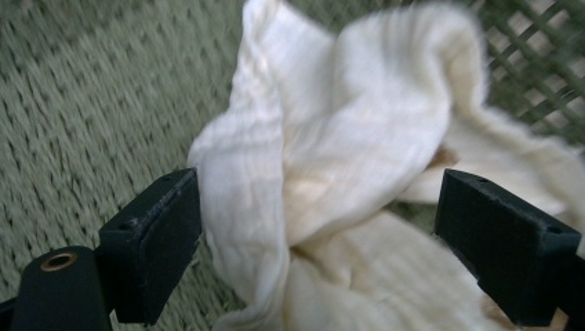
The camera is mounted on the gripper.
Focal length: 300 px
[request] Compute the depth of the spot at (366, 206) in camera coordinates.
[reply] Somewhere near 4.8 inches.
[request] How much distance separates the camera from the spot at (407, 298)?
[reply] I'd estimate 4.4 inches.
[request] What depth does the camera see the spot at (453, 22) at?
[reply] The camera is 4.4 inches from the spot at (453, 22).
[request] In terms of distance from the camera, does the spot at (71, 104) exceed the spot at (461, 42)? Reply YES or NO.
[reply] YES
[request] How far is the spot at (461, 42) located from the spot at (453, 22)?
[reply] Best guess: 0.3 inches.
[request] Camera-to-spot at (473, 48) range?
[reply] About 4.4 inches from the camera.
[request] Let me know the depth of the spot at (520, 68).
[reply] It's roughly 4.5 inches from the lens.
